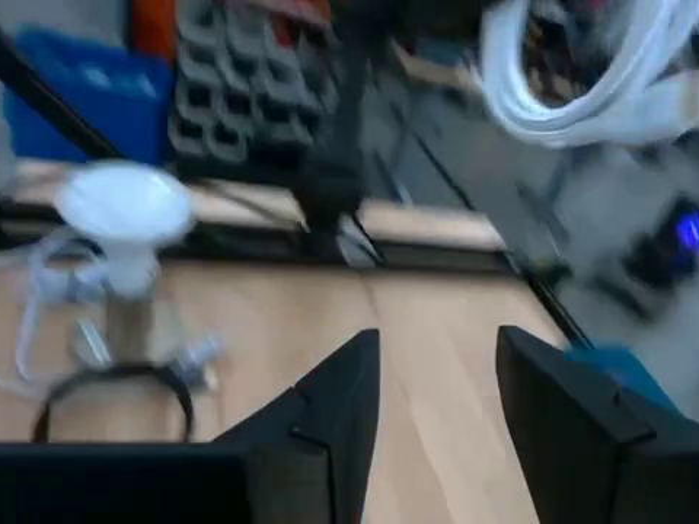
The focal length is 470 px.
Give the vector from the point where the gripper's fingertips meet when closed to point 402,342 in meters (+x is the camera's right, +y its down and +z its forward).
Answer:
(0.046, 0.081, 0.474)

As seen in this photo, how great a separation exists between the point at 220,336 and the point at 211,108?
71.89 inches

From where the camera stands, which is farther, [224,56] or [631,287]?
[631,287]

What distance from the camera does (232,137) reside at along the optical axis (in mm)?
2199

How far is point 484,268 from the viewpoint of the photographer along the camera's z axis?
2.437ft

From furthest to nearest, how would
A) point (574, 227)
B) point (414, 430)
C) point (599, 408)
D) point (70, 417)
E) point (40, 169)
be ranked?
1. point (574, 227)
2. point (40, 169)
3. point (414, 430)
4. point (70, 417)
5. point (599, 408)

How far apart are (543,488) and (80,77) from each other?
2.272 meters

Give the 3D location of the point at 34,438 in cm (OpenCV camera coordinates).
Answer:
(-23.7, 13.4, 37.5)

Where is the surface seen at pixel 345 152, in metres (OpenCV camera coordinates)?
(-0.003, -0.133, 0.575)

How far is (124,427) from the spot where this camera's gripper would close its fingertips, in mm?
387

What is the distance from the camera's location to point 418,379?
0.541m

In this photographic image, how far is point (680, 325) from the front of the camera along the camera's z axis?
249.6 centimetres

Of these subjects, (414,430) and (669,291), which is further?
(669,291)

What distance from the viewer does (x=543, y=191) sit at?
10.714ft

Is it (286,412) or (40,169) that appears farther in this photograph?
(40,169)

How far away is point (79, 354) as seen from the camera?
1.431 feet

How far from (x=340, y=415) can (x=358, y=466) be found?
0.061 feet

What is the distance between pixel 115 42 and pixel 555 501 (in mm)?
2629

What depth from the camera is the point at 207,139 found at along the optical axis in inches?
85.81

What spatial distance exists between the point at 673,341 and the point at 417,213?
2249 millimetres

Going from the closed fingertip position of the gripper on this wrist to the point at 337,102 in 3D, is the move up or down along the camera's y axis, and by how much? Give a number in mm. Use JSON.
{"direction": "up", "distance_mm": 214}

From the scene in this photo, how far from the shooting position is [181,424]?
42.5cm

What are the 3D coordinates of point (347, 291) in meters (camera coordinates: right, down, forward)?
(-0.002, 0.040, 0.629)

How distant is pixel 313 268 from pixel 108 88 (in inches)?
67.43

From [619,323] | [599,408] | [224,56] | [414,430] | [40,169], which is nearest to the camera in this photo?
[599,408]

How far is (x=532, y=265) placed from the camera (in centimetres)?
78.3

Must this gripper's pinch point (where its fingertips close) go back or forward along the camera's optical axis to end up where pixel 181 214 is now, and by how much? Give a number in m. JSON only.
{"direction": "forward", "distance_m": 0.282}
